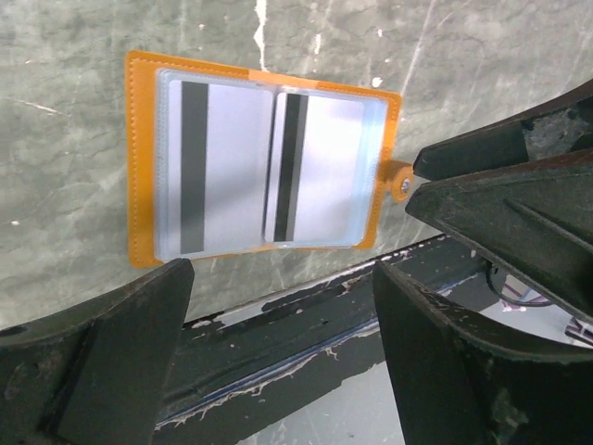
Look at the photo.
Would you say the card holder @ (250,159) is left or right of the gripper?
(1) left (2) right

1

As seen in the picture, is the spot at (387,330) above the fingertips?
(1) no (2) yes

1

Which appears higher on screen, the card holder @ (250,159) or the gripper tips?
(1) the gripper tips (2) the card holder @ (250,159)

2

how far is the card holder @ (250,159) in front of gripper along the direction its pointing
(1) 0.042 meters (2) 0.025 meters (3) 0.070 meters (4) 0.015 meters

3

